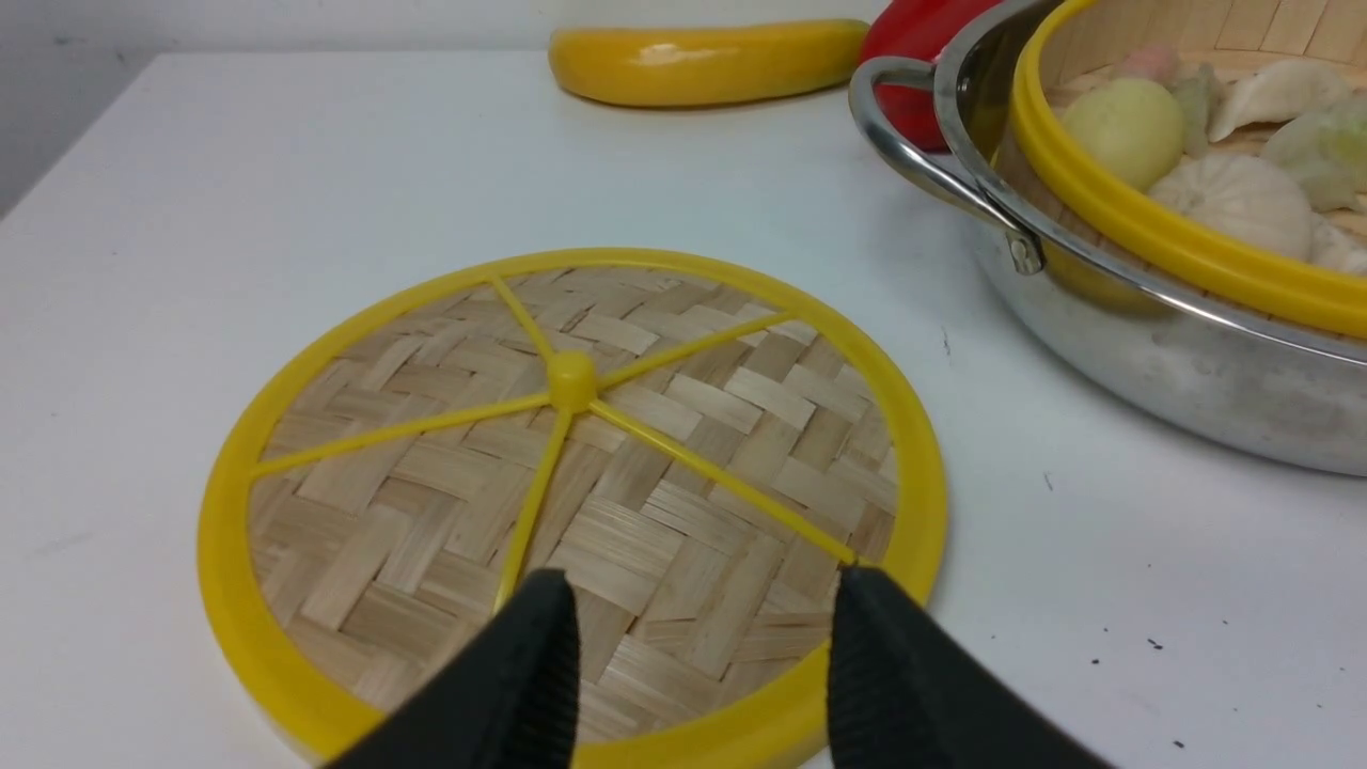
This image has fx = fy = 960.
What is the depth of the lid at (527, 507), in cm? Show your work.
Real size ≈ 21.3 cm
Edges: (205, 507), (944, 507)
Size in the image = 944 - 205 = 739 px
Distance from the camera = focal length · real size / size in the image = 960 · 21.3 / 739 = 27.7 cm
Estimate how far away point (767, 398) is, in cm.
29.9
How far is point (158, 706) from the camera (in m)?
0.252
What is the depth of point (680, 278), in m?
0.358
